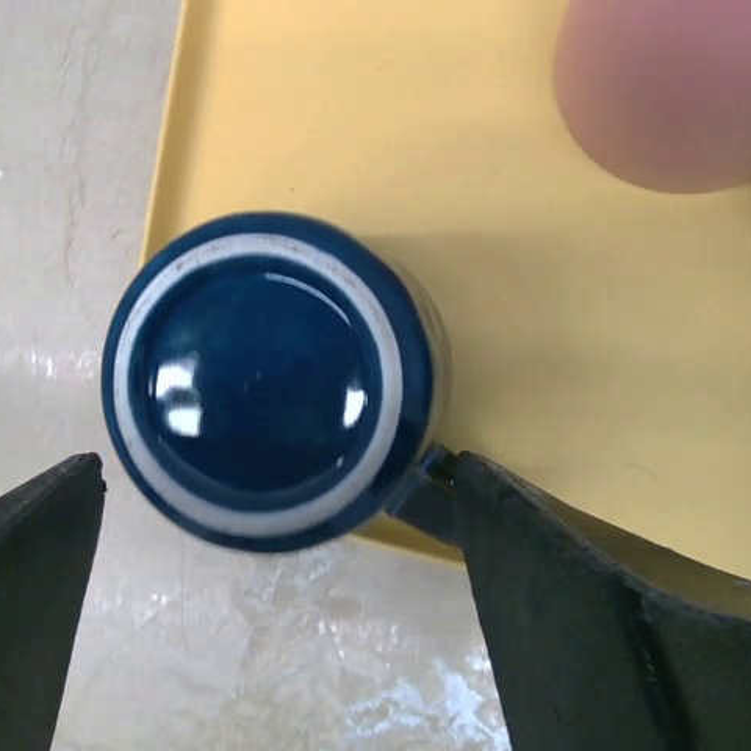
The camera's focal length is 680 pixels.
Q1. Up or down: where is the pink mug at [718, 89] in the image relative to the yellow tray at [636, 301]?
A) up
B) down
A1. A)

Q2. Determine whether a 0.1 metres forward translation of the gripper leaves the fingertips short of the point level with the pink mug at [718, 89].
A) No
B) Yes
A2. A)

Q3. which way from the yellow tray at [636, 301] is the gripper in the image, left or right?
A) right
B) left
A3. B)

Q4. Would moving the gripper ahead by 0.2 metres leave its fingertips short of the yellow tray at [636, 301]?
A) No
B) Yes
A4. A)

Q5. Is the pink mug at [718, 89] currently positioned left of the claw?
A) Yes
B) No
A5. B)

